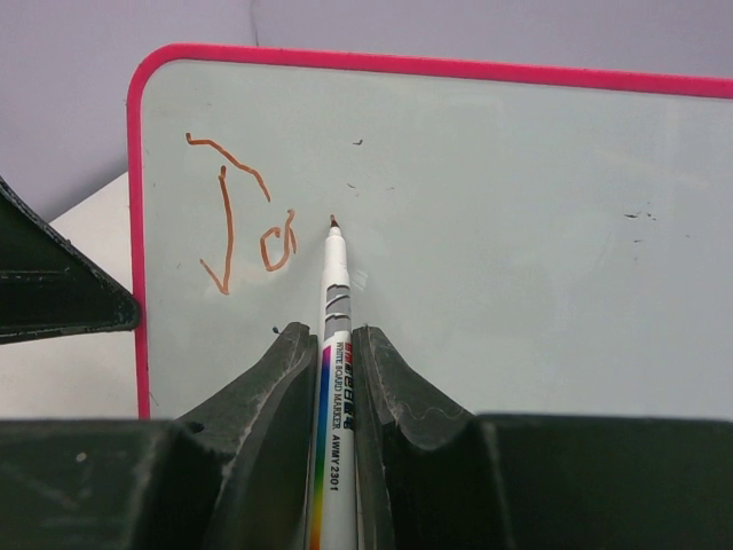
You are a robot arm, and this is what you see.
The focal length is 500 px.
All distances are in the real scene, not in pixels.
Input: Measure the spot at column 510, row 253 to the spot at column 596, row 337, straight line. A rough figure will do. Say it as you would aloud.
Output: five centimetres
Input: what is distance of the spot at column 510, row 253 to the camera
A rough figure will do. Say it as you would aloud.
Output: twenty centimetres
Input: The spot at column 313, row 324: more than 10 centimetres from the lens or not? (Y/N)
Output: Y
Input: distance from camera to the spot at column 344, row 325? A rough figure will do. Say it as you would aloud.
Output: fourteen centimetres
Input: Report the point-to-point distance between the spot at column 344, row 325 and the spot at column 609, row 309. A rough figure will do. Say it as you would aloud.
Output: twelve centimetres
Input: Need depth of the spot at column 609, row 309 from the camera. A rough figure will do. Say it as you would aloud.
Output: twenty centimetres
